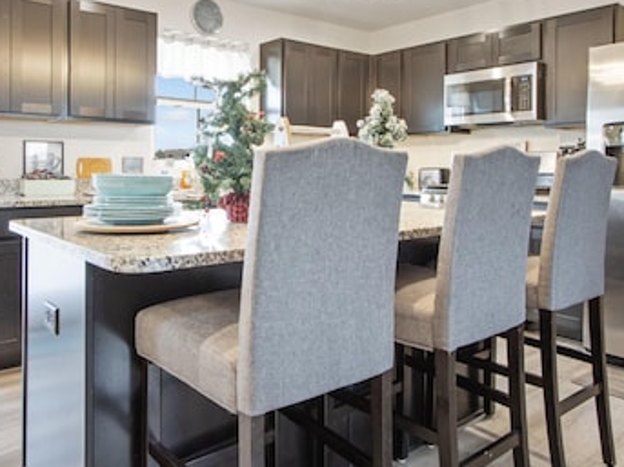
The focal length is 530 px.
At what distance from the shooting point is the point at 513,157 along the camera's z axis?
5.02 feet

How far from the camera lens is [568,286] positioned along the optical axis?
1.97 m

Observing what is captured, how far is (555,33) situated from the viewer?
3.79m

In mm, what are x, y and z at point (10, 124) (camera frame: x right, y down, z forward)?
(-2019, -734, 3437)

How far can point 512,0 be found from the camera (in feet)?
14.1

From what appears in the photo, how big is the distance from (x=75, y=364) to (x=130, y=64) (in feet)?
9.10

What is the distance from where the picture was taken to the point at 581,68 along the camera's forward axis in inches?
145

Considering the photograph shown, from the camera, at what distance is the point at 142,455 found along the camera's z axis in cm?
144

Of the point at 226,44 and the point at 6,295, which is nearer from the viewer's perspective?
the point at 6,295

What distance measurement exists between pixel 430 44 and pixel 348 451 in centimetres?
403

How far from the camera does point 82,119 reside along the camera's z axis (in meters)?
3.47

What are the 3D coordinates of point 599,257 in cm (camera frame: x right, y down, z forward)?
(112, 8, 214)

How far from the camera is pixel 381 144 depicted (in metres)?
2.65

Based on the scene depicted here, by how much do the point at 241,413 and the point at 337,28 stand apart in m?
4.80

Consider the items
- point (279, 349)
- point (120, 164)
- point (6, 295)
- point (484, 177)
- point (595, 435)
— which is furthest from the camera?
point (120, 164)

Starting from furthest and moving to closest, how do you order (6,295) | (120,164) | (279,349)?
(120,164) → (6,295) → (279,349)

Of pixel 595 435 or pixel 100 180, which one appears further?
pixel 595 435

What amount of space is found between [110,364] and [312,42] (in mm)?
4301

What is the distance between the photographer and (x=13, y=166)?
3.48m

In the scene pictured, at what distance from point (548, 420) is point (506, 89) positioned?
2.83 meters

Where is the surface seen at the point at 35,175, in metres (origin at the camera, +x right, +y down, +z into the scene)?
(-1.82, -0.39, 3.42)

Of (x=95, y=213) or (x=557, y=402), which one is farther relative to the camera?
(x=557, y=402)

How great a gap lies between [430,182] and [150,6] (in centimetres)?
280
